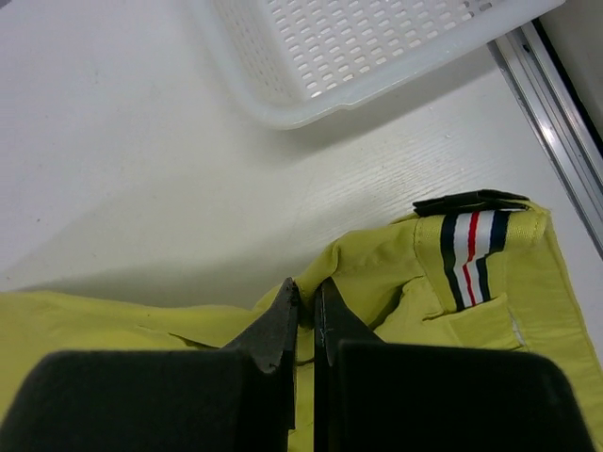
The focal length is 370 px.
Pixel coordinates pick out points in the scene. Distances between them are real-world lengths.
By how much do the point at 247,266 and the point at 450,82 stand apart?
0.775 feet

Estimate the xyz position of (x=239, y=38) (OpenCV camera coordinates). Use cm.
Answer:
(-6.1, -16.9, 32.6)

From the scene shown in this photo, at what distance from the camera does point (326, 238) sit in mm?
318

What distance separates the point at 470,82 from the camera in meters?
0.304

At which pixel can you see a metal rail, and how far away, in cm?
(565, 123), 30.9 cm

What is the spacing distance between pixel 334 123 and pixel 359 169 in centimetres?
4.6

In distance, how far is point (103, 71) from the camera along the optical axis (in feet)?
1.123

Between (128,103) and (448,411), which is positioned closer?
(448,411)

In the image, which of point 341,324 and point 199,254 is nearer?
point 341,324

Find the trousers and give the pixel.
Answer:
(377, 273)

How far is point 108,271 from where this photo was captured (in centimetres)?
33.7

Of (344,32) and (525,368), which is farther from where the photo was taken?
(344,32)

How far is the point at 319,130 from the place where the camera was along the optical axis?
32.0 centimetres

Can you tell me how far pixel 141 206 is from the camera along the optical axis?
336mm

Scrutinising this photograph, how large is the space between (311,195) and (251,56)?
0.442 ft

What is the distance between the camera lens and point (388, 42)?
0.314 m

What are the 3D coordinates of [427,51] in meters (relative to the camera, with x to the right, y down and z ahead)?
(0.078, -0.114, 0.236)

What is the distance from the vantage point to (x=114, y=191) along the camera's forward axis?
33.9 cm
